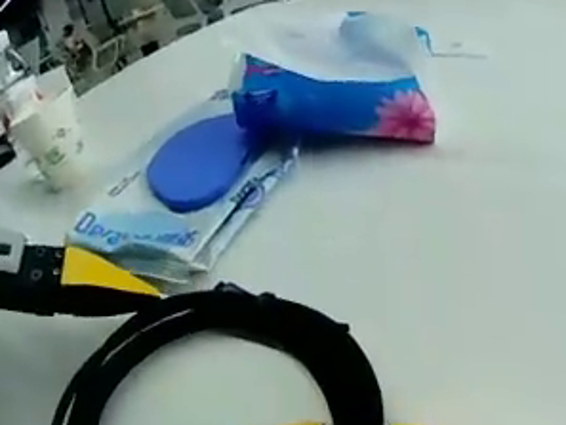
Query: How far into the scene is point (378, 96), counting from the camera? In centimeters, please. No need to be exact.
Result: Point (378, 96) sits 24 cm from the camera.
Query: From the camera, how far is point (88, 67)? In centimeters, please. No need to be exact.
Result: The depth of point (88, 67) is 420 cm.
Query: Given point (368, 220) and point (73, 0), return the one farther from the camera.
Result: From the camera's viewpoint, the farther of point (368, 220) and point (73, 0) is point (73, 0).
